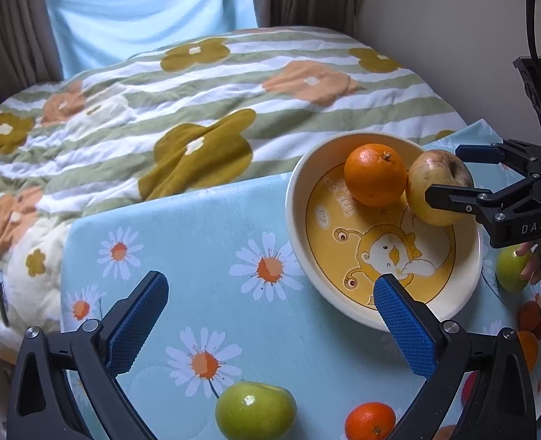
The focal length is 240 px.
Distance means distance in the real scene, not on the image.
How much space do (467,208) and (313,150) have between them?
0.140 m

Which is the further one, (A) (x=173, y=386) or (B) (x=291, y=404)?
(A) (x=173, y=386)

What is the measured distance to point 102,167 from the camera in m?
0.487

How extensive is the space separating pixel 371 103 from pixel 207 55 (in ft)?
1.899

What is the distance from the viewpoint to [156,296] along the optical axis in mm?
97

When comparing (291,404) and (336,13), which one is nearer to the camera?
(291,404)

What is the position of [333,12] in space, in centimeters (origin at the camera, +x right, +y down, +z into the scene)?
(35.0, -113.4, 94.8)

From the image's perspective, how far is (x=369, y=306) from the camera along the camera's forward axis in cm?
17.3

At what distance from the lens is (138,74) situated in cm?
64.9

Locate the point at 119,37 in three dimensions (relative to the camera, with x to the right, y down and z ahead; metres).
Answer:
(-0.793, -0.924, 0.808)

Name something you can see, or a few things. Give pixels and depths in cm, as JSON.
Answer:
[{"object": "cloth", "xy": [202, 247], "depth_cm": 20.6}]

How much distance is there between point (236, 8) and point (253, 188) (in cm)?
132.7

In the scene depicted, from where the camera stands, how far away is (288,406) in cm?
11.5

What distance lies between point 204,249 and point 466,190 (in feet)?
0.691

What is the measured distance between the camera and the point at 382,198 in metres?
0.194

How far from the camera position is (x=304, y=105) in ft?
1.808

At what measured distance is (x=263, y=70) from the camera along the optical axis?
26.36 inches

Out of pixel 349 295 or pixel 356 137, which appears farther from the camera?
pixel 356 137
